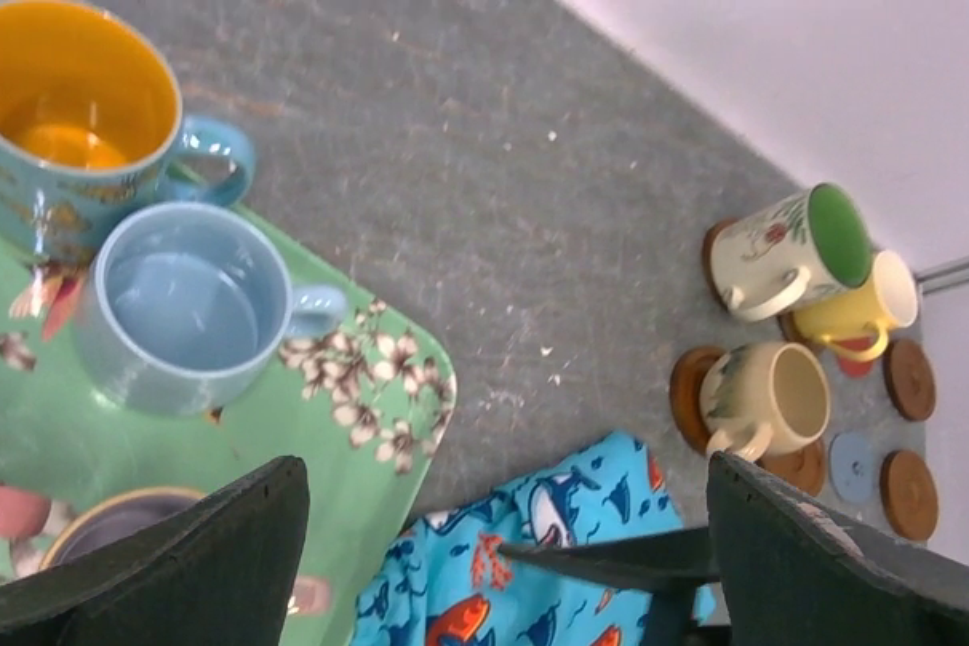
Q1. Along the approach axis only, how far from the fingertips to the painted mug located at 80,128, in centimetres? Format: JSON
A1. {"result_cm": 26.3}

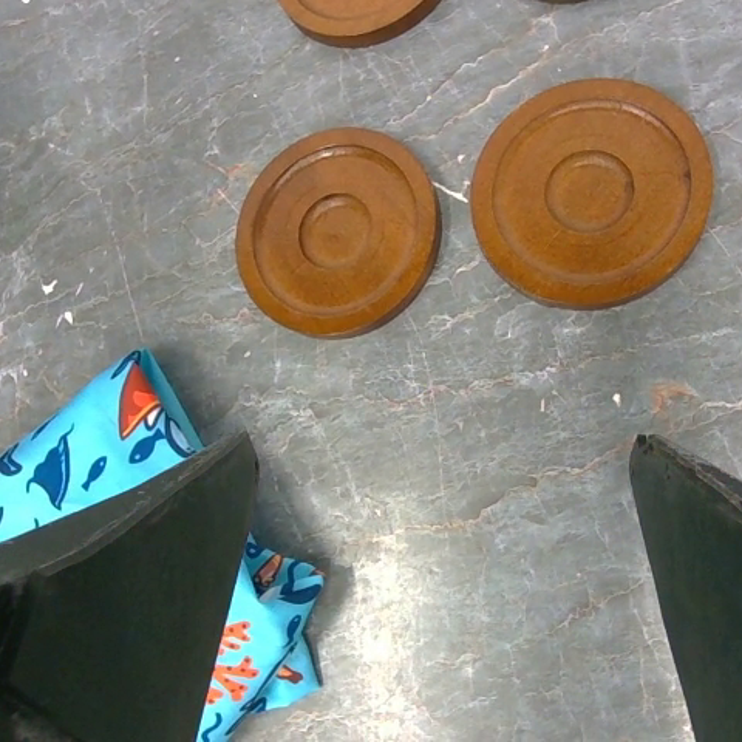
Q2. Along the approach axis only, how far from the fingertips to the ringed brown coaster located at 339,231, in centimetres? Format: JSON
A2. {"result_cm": 18.9}

